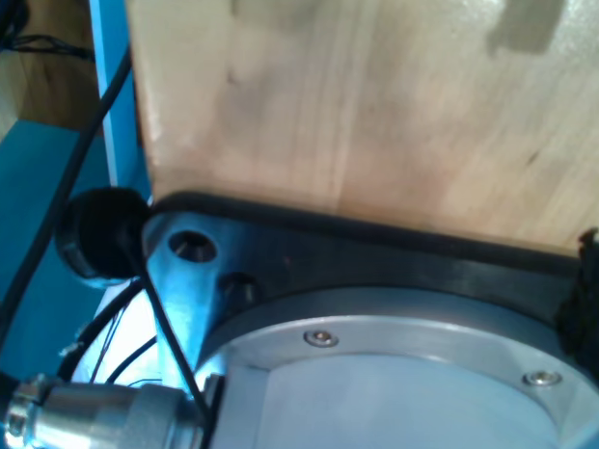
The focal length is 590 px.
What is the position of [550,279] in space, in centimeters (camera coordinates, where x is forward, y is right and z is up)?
(13.2, 5.6, -1.2)

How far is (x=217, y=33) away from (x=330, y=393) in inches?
3.48

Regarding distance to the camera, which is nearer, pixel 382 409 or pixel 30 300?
pixel 382 409

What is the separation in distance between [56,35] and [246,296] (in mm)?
787

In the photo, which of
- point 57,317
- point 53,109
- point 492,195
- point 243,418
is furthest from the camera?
point 53,109

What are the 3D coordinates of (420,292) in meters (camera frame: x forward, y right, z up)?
(0.139, 0.029, -0.016)

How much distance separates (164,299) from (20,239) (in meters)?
0.768

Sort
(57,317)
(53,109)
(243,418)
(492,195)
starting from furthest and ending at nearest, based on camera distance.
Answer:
(53,109) → (57,317) → (243,418) → (492,195)

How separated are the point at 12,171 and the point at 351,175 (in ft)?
2.919

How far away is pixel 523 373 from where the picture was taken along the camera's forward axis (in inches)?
5.66

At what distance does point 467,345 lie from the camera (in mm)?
138

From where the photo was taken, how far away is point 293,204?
0.135m

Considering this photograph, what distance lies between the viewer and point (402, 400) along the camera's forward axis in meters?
0.140

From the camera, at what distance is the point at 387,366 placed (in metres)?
0.145

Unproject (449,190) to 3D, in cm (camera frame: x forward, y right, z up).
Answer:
(12.6, 3.2, 0.7)

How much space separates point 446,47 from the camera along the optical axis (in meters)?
0.103

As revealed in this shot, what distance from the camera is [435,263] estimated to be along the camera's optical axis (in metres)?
0.134

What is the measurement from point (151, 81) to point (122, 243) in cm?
4.7

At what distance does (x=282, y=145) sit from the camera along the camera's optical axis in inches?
4.82

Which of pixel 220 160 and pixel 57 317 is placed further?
pixel 57 317

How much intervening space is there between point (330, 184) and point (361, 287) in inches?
1.12

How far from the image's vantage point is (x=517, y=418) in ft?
0.480

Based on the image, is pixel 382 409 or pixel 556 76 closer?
pixel 556 76
